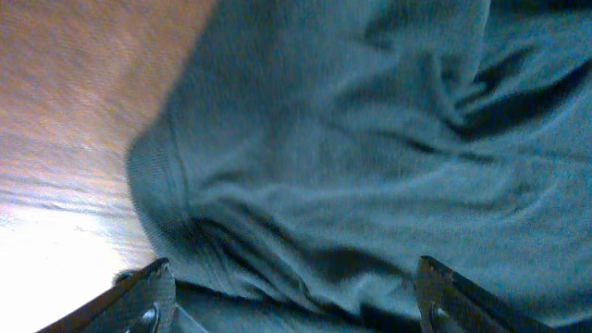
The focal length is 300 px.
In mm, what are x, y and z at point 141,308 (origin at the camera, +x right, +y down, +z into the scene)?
(-40, 36, 76)

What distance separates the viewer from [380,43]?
16.3cm

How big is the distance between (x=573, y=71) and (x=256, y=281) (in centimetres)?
23.0

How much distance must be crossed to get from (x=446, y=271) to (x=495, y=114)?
5.62 inches

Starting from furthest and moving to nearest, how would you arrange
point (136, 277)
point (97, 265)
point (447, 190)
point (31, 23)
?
point (447, 190) → point (97, 265) → point (31, 23) → point (136, 277)

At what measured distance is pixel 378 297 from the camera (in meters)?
0.203

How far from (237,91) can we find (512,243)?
217 mm

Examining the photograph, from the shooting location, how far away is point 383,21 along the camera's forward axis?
0.163m

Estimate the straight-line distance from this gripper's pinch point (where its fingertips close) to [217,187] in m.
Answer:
0.088

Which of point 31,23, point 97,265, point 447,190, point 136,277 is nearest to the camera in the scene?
point 136,277

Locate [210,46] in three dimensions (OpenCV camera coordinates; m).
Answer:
(-0.046, -0.064, 0.158)

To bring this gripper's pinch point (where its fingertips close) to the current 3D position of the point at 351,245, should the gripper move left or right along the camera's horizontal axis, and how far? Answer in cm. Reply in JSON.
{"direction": "right", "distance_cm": 3.6}

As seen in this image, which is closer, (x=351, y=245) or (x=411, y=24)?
(x=411, y=24)

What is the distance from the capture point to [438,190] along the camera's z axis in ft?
0.626

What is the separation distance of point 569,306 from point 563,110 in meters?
0.155

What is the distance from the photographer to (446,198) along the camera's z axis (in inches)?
7.64

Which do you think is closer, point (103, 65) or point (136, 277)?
point (136, 277)

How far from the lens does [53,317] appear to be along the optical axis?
0.559 feet

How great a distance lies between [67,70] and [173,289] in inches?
5.05

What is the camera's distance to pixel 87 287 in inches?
6.71

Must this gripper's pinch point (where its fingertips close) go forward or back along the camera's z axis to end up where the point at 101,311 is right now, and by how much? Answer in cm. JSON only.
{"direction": "back", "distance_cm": 3.3}

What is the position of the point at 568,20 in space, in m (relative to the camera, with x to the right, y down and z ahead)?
(0.159, -0.086, 0.175)

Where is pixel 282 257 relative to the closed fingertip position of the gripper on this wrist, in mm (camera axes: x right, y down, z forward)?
(-8, 22, 89)

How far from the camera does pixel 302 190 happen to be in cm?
17.6

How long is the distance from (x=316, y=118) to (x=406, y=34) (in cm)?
6.6

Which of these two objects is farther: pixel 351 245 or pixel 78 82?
pixel 351 245

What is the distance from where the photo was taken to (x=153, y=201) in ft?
0.547
